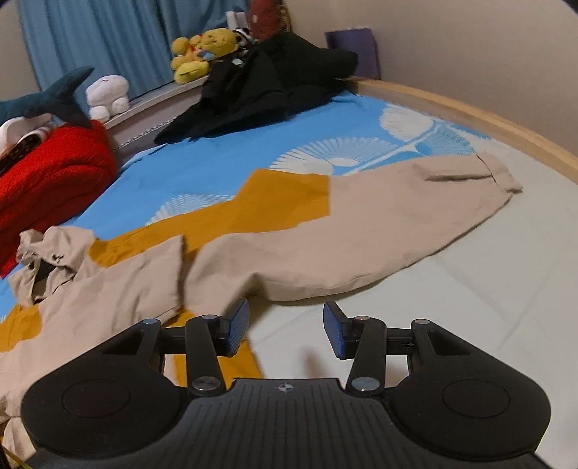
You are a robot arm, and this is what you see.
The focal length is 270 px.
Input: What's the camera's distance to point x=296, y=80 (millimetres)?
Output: 728 mm
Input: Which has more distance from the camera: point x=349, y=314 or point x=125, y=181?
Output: point x=125, y=181
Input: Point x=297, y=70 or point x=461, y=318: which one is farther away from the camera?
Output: point x=297, y=70
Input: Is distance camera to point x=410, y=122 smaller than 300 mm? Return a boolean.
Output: false
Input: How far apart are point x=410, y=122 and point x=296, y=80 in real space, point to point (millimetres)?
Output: 380 mm
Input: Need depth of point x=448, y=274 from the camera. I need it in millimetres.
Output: 270 mm
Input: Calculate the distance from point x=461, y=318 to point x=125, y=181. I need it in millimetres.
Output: 830 mm
